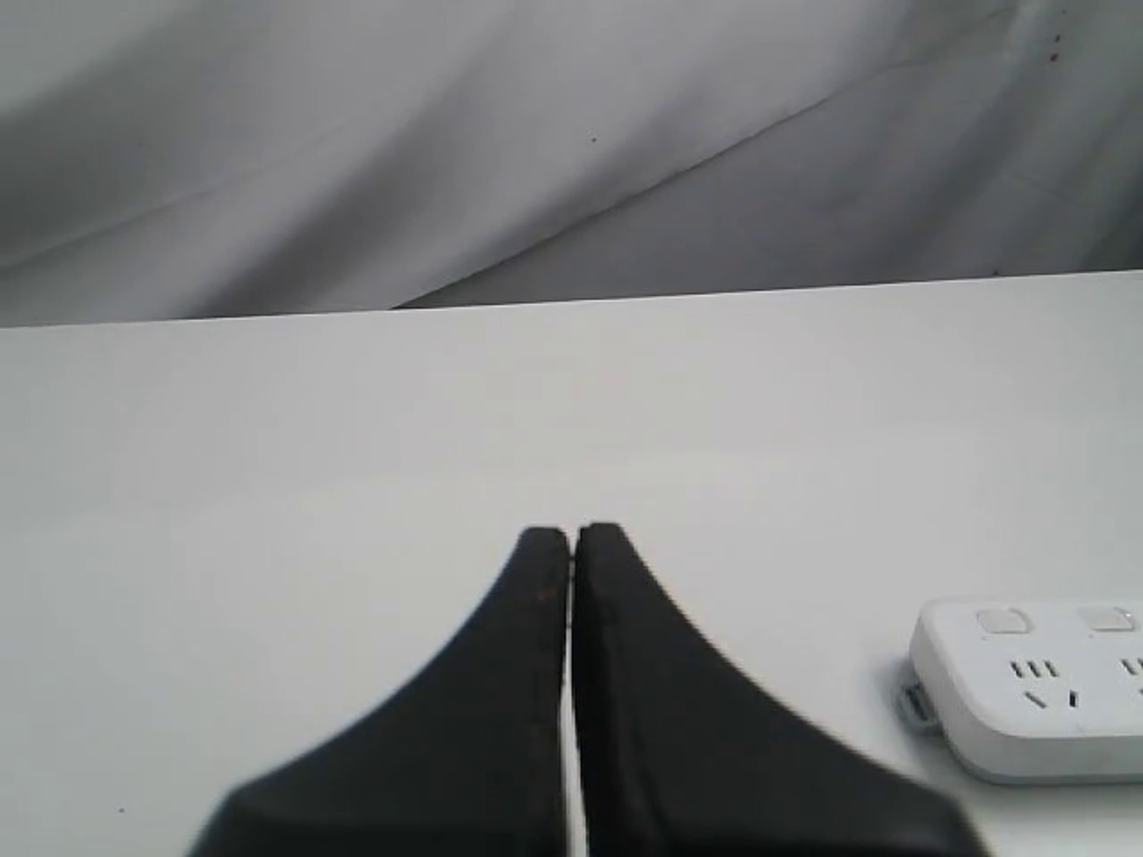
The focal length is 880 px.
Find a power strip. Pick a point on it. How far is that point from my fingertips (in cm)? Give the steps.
Where the fingertips would meet: pixel (580, 623), depth ≈ 12.0 cm
Power strip: pixel (1036, 686), depth ≈ 30.7 cm
Ahead = object depth - fingertip depth = 30.7 - 12.0 = 18.7 cm
Right of the fingertips ≈ 16.0 cm
Down from the fingertips ≈ 7.1 cm
Distance = √(ahead² + right² + down²) = √(18.7² + 16.0² + 7.1²) = 25.6 cm
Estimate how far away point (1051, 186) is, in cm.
111.5
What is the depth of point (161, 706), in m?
0.352
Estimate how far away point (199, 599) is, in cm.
40.7
